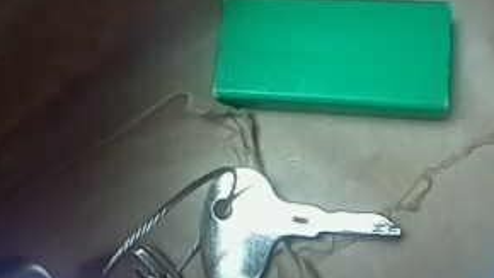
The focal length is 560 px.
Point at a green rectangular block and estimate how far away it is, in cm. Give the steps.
Pixel: (365, 57)
Endpoints: (218, 52), (449, 60)
Size in pixels = sqrt((449 - 218)^2 + (60 - 52)^2) = 231 px
Physical size: about 6.0 cm
Depth = focal length * physical size / size in pixels = 560 * 6.0 / 231 = 14.5 cm
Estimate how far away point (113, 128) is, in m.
0.162
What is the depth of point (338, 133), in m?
0.153
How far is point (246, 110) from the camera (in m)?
0.157
